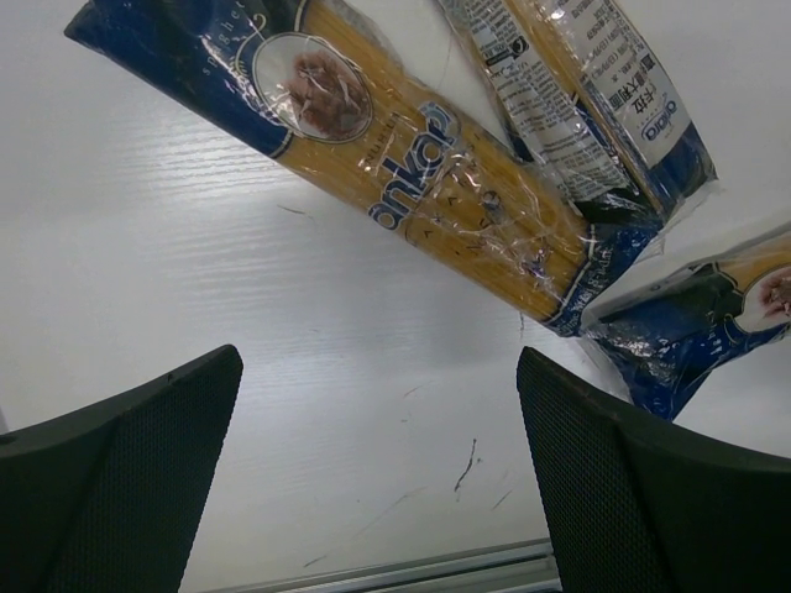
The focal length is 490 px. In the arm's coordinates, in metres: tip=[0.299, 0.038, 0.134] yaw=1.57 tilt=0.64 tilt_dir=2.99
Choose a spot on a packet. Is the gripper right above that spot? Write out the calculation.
Packet: pixel (298, 77)
Spot straight below the gripper: (360, 274)
Gap right in the image ~ -0.027 m
Gap up in the image ~ 0.095 m
Image right, in the arm's axes = (cos(yaw), sin(yaw)) = (cos(1.57), sin(1.57)) = (0.001, 1.000)
Image up, in the arm's axes = (-sin(yaw), cos(yaw)) = (-1.000, 0.001)
Move = gap right * image right + gap up * image up = -0.027 * (0.001, 1.000) + 0.095 * (-1.000, 0.001) = (-0.095, -0.027) m
Goal = tip + move = (0.299, 0.038) + (-0.095, -0.027) = (0.204, 0.011) m
Length of the move = sqrt((-0.095)**2 + (-0.027)**2) = 0.099 m
Lined up (within 0.02 m)? 0.099 >= 0.02, so no
